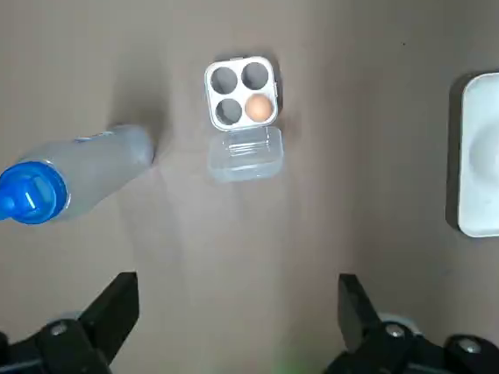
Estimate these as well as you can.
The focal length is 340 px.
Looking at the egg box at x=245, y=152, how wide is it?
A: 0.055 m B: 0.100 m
B
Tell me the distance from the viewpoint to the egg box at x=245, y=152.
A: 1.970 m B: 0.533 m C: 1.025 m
B
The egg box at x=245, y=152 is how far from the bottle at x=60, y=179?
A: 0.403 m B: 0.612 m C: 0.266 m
C
